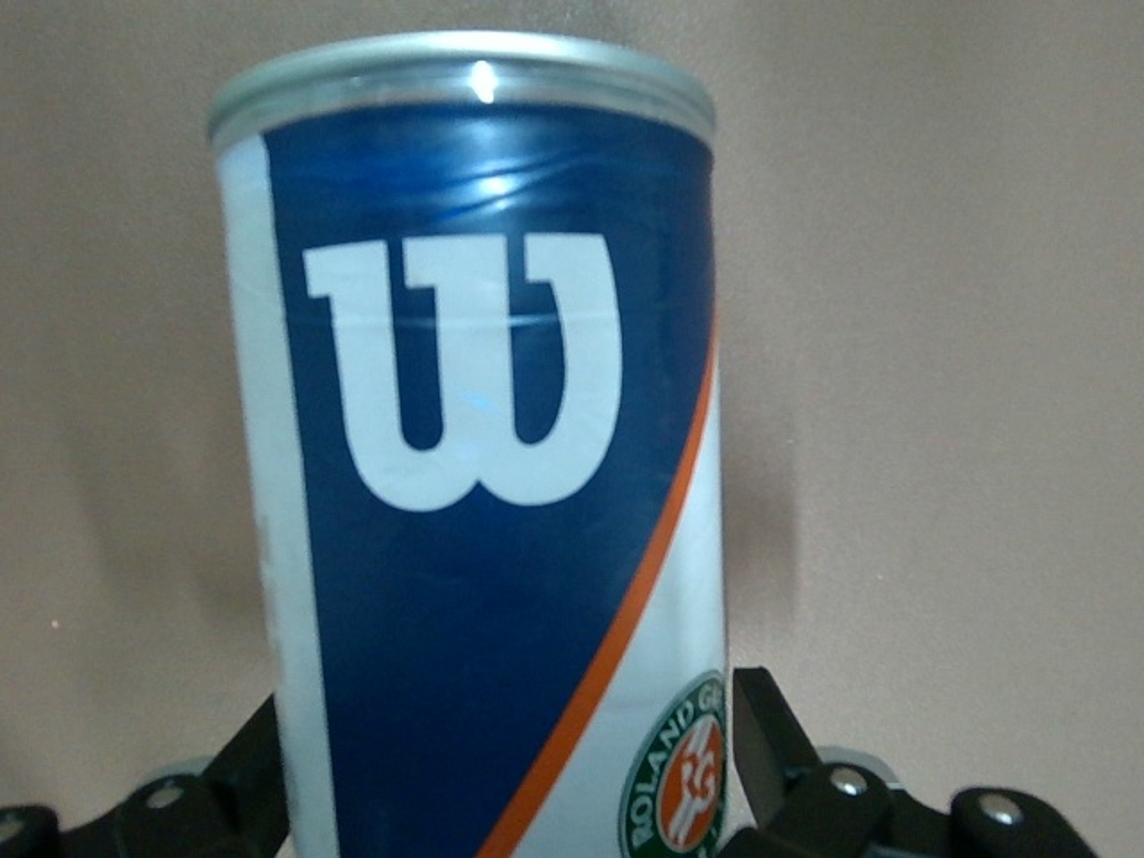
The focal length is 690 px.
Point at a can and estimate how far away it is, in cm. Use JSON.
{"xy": [471, 254], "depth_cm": 8.7}
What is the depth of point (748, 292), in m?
0.155
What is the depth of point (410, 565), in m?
0.091
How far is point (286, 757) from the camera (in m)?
0.107
